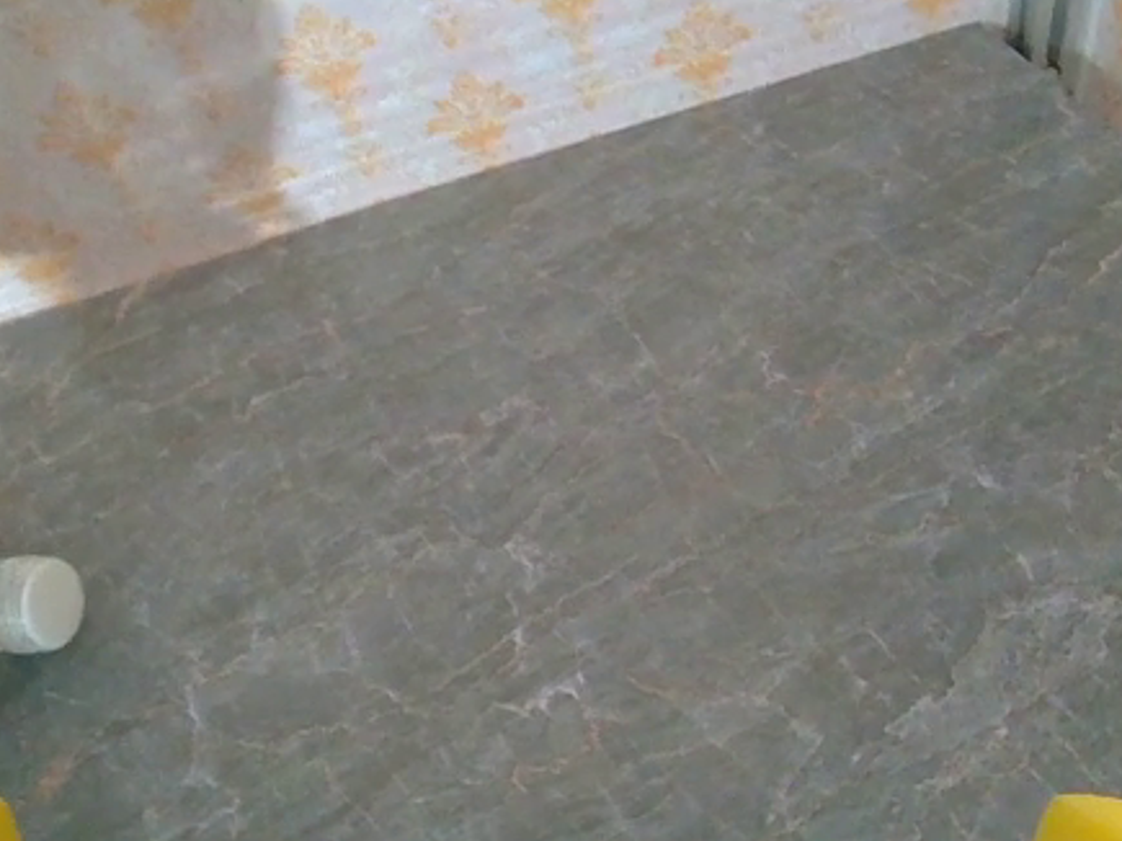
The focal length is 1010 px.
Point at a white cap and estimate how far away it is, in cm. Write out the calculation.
Pixel: (27, 599)
Edges: (29, 558), (29, 653)
Span in pixels = 653 − 558 = 95 px
Actual span ≈ 4.0 cm
Depth = focal length × actual span ÷ span in pixels = 1010 × 4.0 ÷ 95 = 42.5 cm
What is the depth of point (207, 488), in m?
0.494
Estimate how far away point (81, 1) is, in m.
0.527
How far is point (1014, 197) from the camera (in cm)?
50.2
